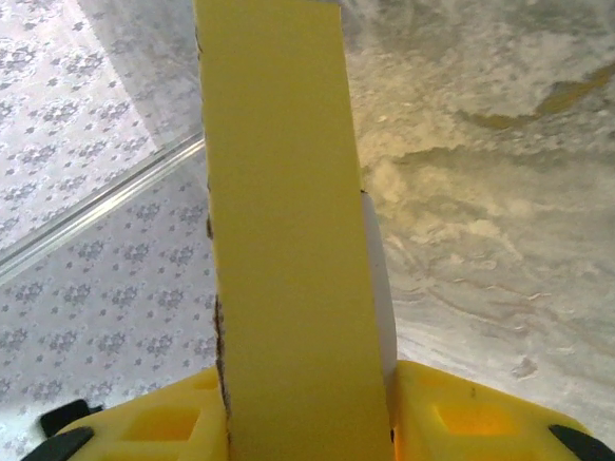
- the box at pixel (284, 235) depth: 3 in
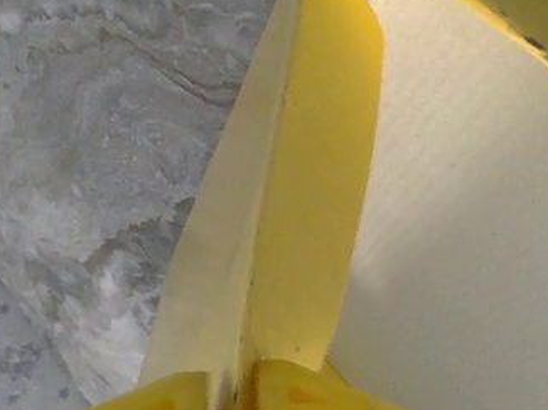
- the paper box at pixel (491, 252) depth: 8 in
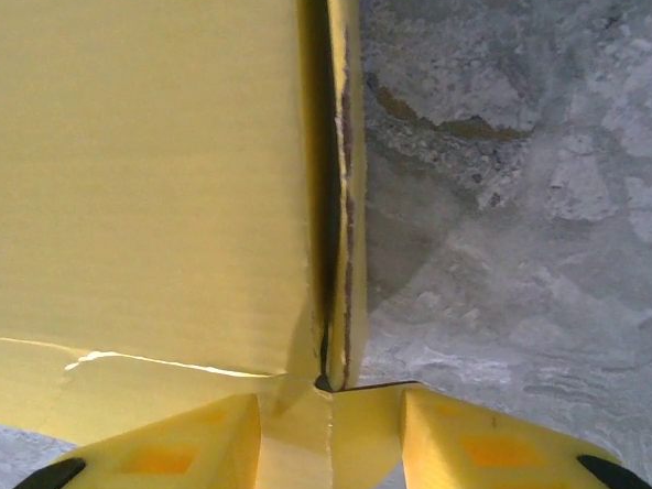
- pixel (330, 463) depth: 4 in
